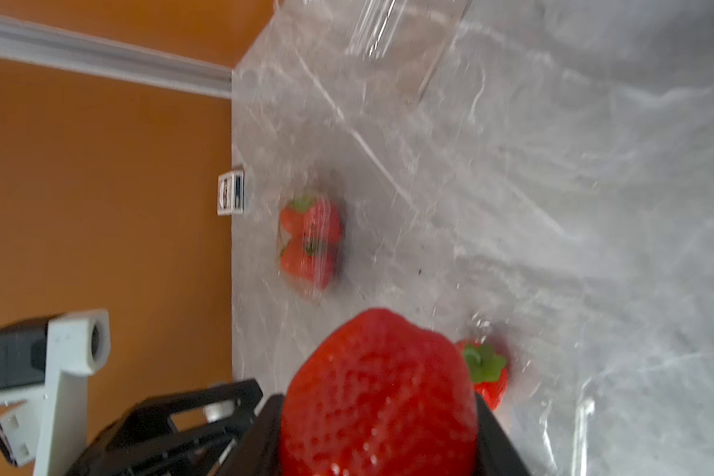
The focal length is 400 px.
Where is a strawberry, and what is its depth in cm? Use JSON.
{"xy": [378, 416], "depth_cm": 7.5}
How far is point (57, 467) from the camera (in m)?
0.21
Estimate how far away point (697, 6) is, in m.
0.18
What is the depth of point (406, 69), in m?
0.35
